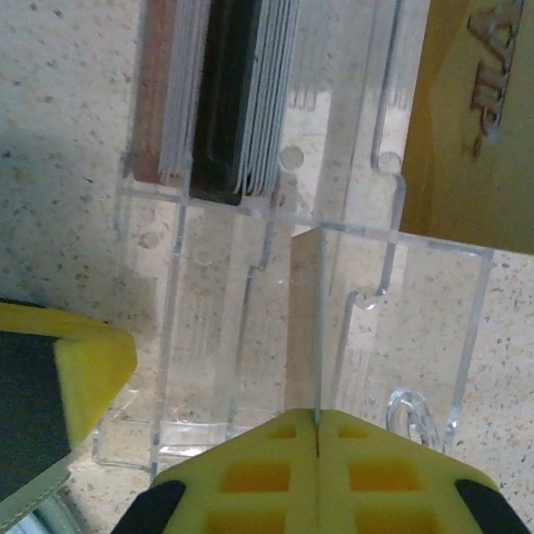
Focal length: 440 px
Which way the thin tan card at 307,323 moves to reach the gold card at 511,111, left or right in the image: right.
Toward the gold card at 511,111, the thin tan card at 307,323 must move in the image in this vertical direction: up.
